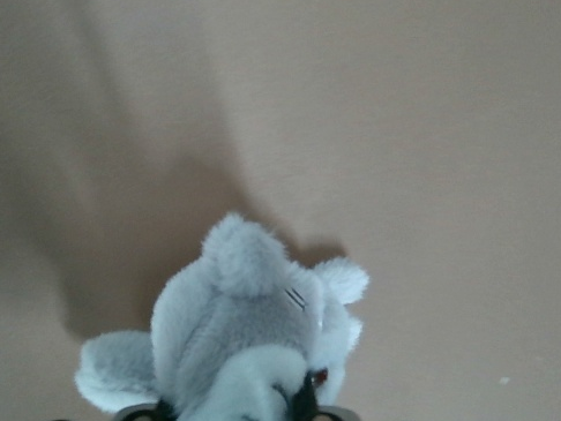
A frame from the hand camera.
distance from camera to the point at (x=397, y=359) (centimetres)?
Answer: The point at (x=397, y=359) appears at a camera distance of 22.6 centimetres.
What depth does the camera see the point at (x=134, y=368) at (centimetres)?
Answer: The camera sees the point at (x=134, y=368) at a depth of 15.1 centimetres.
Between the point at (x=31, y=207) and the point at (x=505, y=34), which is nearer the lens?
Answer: For the point at (x=505, y=34) versus the point at (x=31, y=207), closer to the camera is the point at (x=31, y=207).
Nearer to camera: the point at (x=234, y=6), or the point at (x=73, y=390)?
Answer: Measured from the camera, the closer of the point at (x=234, y=6) and the point at (x=73, y=390) is the point at (x=234, y=6).
